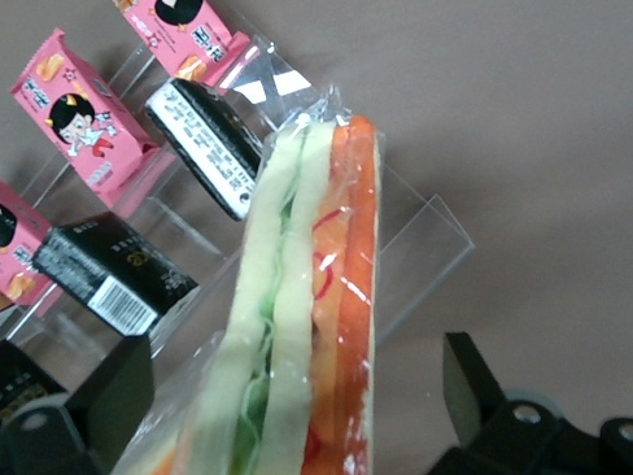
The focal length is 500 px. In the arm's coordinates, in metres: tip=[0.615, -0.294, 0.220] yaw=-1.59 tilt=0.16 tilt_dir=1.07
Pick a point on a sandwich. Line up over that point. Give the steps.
Sandwich: at (302, 284)
Spot straight below the gripper: (304, 334)
Gap right in the image ≈ -0.002 m
Gap up in the image ≈ 0.013 m
Image right, in the arm's axes = (cos(yaw), sin(yaw)) = (cos(-1.59), sin(-1.59)) = (-0.019, -1.000)
Image up, in the arm's axes = (-sin(yaw), cos(yaw)) = (1.000, -0.019)
Move = gap right · image right + gap up · image up = -0.002 · (-0.019, -1.000) + 0.013 · (1.000, -0.019) = (0.013, 0.002) m
Goal = tip + move = (0.615, -0.294) + (0.013, 0.002) = (0.628, -0.292) m
Distance to move = √(0.013² + 0.002²) = 0.013 m
Lined up to begin with (within 0.02 m)? 0.013 < 0.02, so yes
